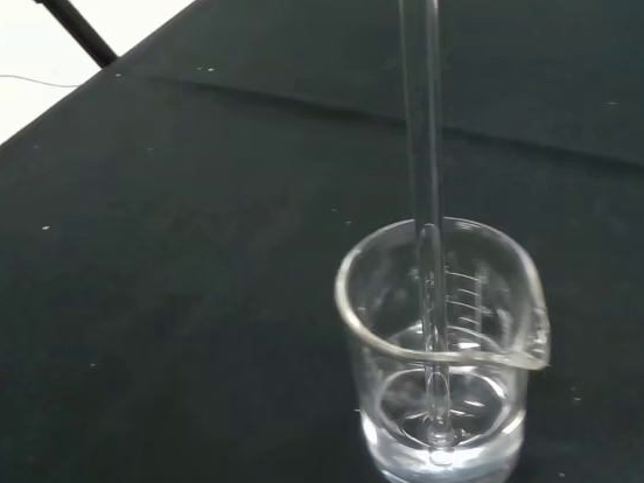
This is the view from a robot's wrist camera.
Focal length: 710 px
Between the spot at pixel <120, 291> and the spot at pixel <617, 425>, the one that lies farther from the camera is the spot at pixel <120, 291>.
Between the spot at pixel <121, 462> and the spot at pixel <517, 434>, the distance is 0.172 metres.
Between the spot at pixel <121, 462> and the spot at pixel <517, 434>, the one that lies farther from the camera is the spot at pixel <121, 462>.
The camera's distance to the spot at pixel <592, 478> comes out to 0.286 metres.
